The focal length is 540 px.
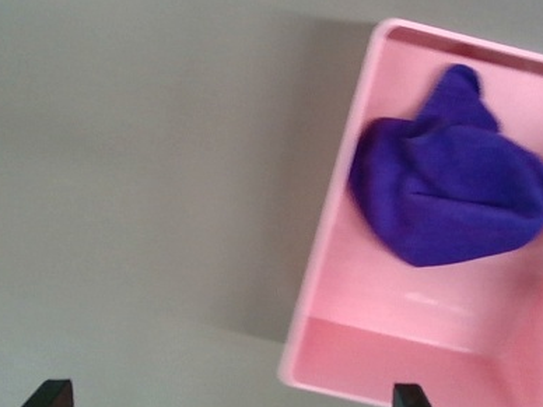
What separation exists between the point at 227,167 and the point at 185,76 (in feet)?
0.305

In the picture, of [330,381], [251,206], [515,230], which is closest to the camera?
[515,230]

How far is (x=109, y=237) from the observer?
1.840 ft

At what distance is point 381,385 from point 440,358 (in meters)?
0.087

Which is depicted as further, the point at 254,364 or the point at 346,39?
the point at 254,364

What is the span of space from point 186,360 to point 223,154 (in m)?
0.248

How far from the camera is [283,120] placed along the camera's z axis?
1.631 ft

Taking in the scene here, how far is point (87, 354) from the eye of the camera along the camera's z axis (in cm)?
62.2

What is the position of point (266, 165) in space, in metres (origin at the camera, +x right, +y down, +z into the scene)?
(-0.005, -0.036, 0.515)

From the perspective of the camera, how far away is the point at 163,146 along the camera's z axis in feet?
1.698

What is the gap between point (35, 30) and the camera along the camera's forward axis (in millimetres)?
486

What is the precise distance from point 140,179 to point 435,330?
1.113ft

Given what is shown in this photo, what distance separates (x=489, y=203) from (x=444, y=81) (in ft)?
0.363

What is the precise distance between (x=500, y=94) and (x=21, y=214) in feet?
1.575

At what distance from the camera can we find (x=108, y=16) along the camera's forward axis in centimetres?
47.6

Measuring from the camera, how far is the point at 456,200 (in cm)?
46.5

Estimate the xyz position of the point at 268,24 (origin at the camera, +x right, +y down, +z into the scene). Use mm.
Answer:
(-3, -155, 467)

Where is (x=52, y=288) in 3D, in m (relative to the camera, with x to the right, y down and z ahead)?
(-0.239, 0.093, 0.593)

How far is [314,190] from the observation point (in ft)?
1.707

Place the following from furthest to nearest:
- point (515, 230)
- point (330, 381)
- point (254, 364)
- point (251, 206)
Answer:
point (254, 364) > point (251, 206) > point (330, 381) > point (515, 230)

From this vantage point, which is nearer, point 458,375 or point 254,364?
point 458,375

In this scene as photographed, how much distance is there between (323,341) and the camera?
0.539 meters

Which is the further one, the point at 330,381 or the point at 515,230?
the point at 330,381
